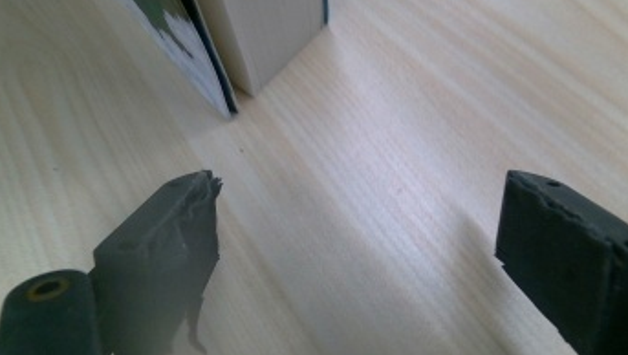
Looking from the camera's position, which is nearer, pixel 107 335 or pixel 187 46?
pixel 107 335

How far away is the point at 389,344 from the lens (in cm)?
11.1

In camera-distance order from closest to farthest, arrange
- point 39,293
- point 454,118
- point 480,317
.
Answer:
point 39,293
point 480,317
point 454,118

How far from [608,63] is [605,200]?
0.05 meters

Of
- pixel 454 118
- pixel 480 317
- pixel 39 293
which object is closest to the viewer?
pixel 39 293

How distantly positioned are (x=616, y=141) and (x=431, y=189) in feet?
0.20

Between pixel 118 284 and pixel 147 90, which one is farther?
pixel 147 90

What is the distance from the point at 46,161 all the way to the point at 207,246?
87mm

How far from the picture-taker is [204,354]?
0.11 metres

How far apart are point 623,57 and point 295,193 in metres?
0.12

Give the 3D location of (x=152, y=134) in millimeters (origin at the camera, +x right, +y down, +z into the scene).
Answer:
(-57, -15, 141)

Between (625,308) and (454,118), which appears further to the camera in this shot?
(454,118)

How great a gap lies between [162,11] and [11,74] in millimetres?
87

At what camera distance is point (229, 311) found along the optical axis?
0.387ft

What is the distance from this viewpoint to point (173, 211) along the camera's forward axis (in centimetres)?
7.6

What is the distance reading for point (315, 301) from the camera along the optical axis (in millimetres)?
117

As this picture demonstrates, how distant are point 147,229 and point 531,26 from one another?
0.477ft

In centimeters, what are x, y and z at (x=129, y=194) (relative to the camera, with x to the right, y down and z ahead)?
(-6.2, 0.6, 13.4)

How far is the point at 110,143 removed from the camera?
141 millimetres

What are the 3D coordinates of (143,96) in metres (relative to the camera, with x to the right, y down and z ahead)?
(-0.063, -0.030, 0.147)

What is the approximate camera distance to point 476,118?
0.432 ft

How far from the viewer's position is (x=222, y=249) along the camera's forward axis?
12.5cm

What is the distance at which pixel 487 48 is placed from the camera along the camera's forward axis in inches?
5.53
